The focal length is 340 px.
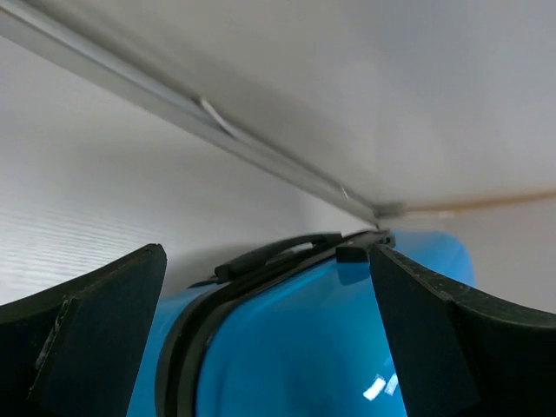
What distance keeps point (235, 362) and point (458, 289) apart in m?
0.118

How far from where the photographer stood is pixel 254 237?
453mm

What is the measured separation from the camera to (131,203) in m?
0.316

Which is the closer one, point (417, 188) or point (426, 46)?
point (426, 46)

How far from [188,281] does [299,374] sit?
0.709 feet

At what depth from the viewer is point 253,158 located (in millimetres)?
496

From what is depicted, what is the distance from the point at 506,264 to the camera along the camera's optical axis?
0.740 metres

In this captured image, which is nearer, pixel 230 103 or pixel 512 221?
pixel 230 103

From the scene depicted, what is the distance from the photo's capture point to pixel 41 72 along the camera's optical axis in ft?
0.882

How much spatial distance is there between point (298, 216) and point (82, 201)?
1.094ft

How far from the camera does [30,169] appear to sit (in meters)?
0.253

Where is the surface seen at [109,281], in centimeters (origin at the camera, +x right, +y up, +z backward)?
(-5.1, -2.0, -10.1)

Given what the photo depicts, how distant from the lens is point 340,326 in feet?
0.606

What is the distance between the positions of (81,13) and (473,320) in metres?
0.366

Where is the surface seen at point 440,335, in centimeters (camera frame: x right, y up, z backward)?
(4.1, -3.1, -8.5)

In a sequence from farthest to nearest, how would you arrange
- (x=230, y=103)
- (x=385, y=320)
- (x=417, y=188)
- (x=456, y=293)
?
(x=417, y=188), (x=230, y=103), (x=385, y=320), (x=456, y=293)

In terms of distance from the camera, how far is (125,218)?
1.013 feet

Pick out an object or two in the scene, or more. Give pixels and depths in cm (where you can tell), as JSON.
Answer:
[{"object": "white wall", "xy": [347, 87], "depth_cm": 37.3}, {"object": "black handle", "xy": [270, 252]}]
